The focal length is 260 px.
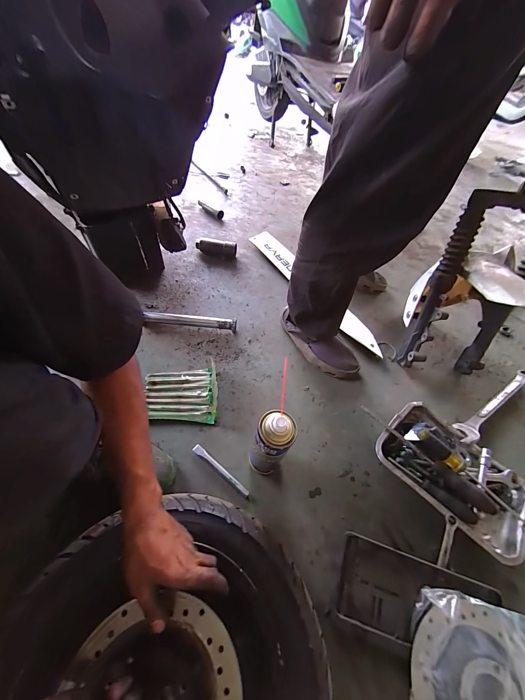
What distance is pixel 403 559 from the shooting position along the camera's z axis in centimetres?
46.5

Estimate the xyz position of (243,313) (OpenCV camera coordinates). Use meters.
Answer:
(-0.059, -0.116, 0.821)

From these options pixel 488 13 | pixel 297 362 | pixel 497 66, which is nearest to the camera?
pixel 488 13

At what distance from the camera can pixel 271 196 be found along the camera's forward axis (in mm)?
1288

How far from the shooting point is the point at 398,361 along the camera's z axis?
75.3cm

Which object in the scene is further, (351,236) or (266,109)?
(266,109)

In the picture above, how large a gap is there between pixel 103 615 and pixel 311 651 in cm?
28.0

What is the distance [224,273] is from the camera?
0.923 metres

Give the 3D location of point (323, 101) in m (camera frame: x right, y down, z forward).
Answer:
(0.272, -1.108, 1.153)

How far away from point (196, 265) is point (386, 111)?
29.03 inches

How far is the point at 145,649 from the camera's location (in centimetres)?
32.7

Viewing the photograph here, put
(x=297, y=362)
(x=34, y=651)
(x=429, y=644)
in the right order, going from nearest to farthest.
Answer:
(x=34, y=651) → (x=429, y=644) → (x=297, y=362)

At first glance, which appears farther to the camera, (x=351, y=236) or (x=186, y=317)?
(x=186, y=317)

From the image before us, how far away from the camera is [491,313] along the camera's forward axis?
2.342 feet

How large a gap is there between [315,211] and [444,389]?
24.16 inches

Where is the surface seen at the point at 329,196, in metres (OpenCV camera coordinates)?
(0.109, -0.250, 0.423)

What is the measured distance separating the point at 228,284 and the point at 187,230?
362mm

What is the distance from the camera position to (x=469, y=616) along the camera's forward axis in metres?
0.430

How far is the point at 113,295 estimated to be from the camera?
0.291 meters

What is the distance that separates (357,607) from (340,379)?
0.448 metres

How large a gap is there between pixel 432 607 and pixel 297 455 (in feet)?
1.050

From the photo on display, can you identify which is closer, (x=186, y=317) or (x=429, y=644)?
(x=429, y=644)

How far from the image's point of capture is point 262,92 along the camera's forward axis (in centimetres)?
167.2
